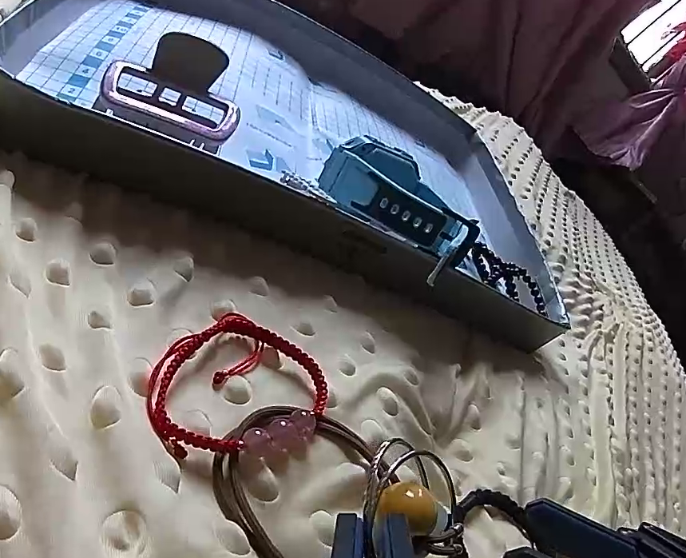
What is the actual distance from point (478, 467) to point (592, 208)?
1.28 m

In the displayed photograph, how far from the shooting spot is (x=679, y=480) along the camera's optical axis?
31.4 centimetres

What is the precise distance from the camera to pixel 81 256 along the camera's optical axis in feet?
0.45

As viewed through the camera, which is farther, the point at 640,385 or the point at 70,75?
the point at 640,385

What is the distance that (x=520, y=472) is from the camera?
0.633ft

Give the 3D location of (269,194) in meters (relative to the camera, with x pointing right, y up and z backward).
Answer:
(-0.028, 0.033, -0.187)

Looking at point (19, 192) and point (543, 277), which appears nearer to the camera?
point (19, 192)

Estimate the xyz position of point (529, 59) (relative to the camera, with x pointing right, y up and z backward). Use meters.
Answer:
(0.443, 0.579, -1.096)

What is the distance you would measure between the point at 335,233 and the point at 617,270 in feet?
1.84

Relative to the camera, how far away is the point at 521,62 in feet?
3.63

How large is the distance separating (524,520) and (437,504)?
0.227 feet

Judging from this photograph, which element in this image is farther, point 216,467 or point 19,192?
point 19,192

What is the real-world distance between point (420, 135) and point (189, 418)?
1.206ft

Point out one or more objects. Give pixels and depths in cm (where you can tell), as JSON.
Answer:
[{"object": "red cord bracelet", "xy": [173, 399]}, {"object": "black braided bracelet", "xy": [477, 503]}, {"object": "amber bead", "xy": [408, 499], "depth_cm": 12.0}, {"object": "grey tray", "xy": [217, 167], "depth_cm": 17.5}]

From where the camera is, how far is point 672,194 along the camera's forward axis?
149.3cm

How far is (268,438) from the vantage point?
0.424 ft

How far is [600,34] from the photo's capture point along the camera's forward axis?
1.00 metres

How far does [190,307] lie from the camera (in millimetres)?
152
